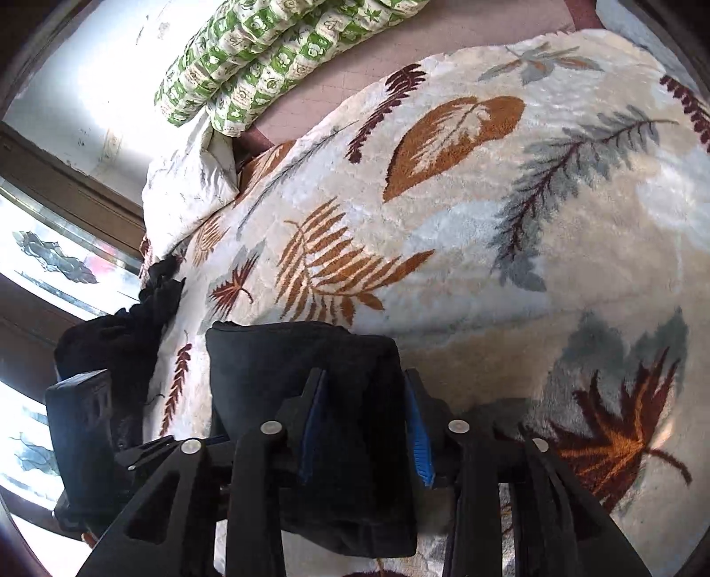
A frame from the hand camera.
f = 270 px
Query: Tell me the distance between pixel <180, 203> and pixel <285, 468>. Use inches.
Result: About 24.0 inches, straight-line.
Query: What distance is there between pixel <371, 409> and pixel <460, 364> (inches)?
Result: Around 2.1 inches.
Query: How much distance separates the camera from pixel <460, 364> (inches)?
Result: The depth is 5.3 inches.
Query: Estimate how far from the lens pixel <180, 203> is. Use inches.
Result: Around 18.4 inches.
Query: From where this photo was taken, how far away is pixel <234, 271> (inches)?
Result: 13.4 inches or so.
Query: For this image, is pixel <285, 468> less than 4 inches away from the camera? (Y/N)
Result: Y
